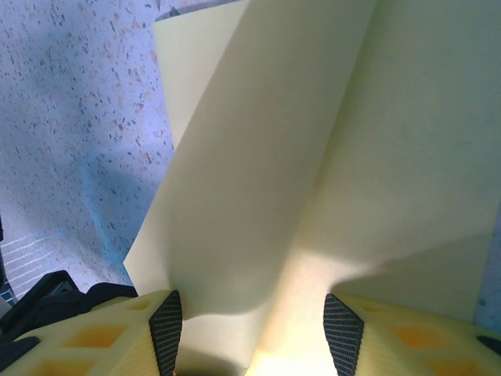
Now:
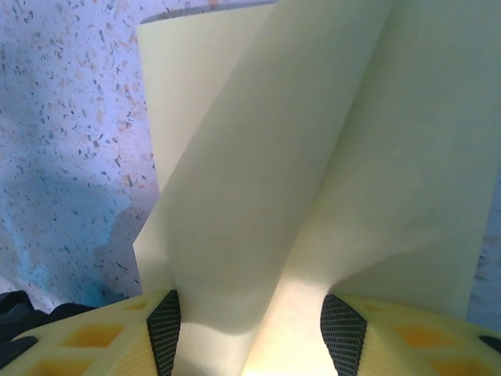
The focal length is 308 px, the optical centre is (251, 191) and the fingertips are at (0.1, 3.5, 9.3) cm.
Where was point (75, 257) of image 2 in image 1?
[119, 232]
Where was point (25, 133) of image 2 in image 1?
[72, 124]
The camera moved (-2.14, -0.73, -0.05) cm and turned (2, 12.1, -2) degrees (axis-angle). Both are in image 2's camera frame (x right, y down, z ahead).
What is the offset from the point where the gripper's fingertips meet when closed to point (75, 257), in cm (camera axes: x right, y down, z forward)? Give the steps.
Match in image 1: (119, 232)
Lens distortion: small
Corrected for the turn = (119, 232) rotated by (-2, -12.1, 2) degrees = (30, 242)
Shift in x = 30 − 75 = -45 px
Pixels from centre = 30 − 251 = -221 px
Depth = (focal length × move right − pixels from centre × move ahead) ÷ shift = (308 × (-2.14) − (-221) × (-0.05)) ÷ (-45) = (-659.12 − 11.05) ÷ (-45) = -670.17 ÷ (-45) = 14.9 cm
Right of the camera = (x − centre x) × depth ÷ focal length = (75 − 251) × 14.9 ÷ 308 = -8.5 cm
Down from the camera = (y − centre y) × depth ÷ focal length = (257 − 191) × 14.9 ÷ 308 = 3.2 cm
Offset = (right, down, depth) − fingertips = (-8.5, 3.2, 14.9) − (0.1, 3.5, 9.3) = (-8.6, -0.3, 5.6) cm
Between the fingers? no
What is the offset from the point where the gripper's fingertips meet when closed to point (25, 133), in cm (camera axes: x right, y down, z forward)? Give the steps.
Match in image 1: (72, 124)
Lens distortion: small
Corrected for the turn = (72, 124) rotated by (-2, -12.1, 2) degrees = (-24, 117)
Shift in x = -24 − 25 = -49 px
Pixels from centre = -24 − 251 = -275 px
Depth = (focal length × move right − pixels from centre × move ahead) ÷ shift = (308 × (-2.14) − (-275) × (-0.05)) ÷ (-49) = (-659.12 − 13.75) ÷ (-49) = -672.87 ÷ (-49) = 13.7 cm
Right of the camera = (x − centre x) × depth ÷ focal length = (25 − 251) × 13.7 ÷ 308 = -10.1 cm
Down from the camera = (y − centre y) × depth ÷ focal length = (133 − 191) × 13.7 ÷ 308 = -2.6 cm
Offset = (right, down, depth) − fingertips = (-10.1, -2.6, 13.7) − (0.1, 3.5, 9.3) = (-10.2, -6.1, 4.4) cm
Between the fingers? no
